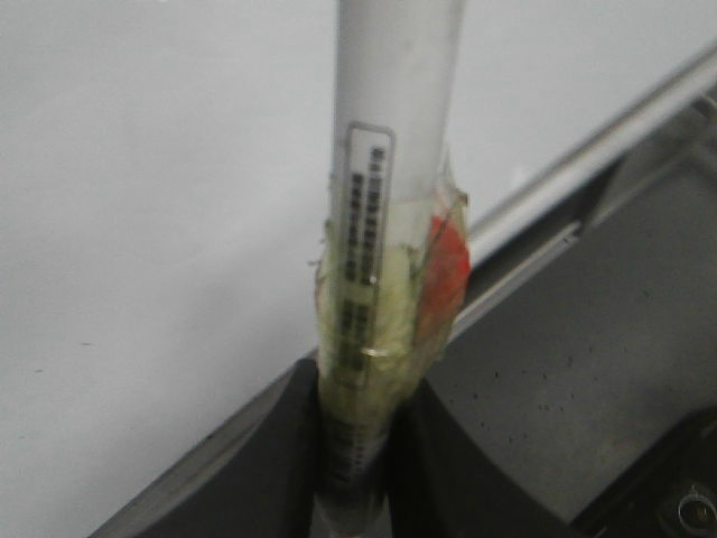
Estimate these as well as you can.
What distance separates the spot at <289, 172> from the camera?
Somewhere near 8.3 in.
Depth estimate for the spot at <410, 293>, please.
The camera is 3.2 in from the spot at <410, 293>.
distance camera the spot at <389, 492>
I'd say 4.1 in.
Tell me which of the spot at <27, 286> and the spot at <249, 453> is more distant from the lens.
The farther one is the spot at <27, 286>.
